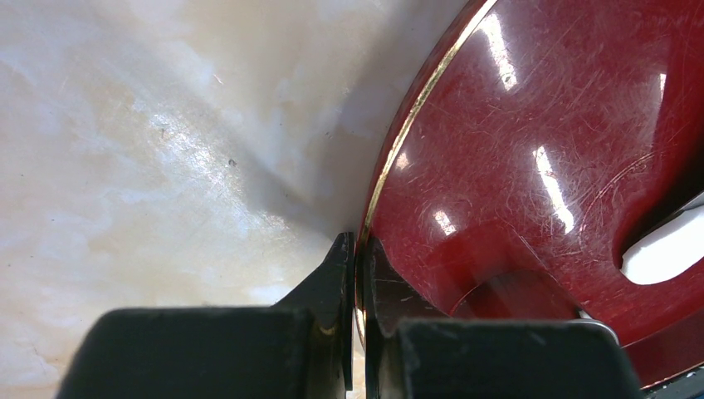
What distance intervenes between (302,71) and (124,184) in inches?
2.74

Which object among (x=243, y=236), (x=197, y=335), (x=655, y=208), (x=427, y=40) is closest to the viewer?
(x=197, y=335)

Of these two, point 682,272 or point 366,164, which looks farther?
point 682,272

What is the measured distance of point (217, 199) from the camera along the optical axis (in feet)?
0.42

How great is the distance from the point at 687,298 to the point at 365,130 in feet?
0.77

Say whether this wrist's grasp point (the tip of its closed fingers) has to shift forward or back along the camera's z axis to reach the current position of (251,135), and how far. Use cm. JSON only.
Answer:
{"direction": "back", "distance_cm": 3.1}

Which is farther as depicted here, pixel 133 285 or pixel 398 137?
pixel 133 285

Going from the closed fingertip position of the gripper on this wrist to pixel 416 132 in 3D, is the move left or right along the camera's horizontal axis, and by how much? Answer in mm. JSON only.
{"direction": "right", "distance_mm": 20}

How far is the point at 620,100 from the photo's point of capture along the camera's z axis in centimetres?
13.4

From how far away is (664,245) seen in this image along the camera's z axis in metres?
0.17

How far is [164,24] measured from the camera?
9.6 centimetres

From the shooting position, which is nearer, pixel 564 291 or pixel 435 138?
pixel 435 138

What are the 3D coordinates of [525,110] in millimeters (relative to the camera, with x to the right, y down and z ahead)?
(61, -32, 129)

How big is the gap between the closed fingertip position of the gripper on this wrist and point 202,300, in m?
0.07

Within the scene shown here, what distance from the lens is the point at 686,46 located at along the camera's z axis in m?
0.13

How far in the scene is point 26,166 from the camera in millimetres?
109

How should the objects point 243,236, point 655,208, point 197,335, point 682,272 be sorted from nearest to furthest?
1. point 197,335
2. point 243,236
3. point 655,208
4. point 682,272

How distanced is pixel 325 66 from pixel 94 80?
0.215 feet

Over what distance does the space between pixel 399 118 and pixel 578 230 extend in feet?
0.37

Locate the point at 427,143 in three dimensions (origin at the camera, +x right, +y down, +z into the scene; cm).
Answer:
(2.5, -2.0, 12.8)

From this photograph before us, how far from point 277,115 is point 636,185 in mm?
159

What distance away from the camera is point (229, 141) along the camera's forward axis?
0.12 m

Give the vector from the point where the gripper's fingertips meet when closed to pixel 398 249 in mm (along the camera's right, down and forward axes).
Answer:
(17, 2, 3)

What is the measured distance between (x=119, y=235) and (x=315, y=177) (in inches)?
2.89

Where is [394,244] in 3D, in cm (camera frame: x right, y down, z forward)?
(1.5, 1.9, 15.0)

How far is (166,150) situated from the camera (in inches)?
4.52

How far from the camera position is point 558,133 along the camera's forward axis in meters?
0.14
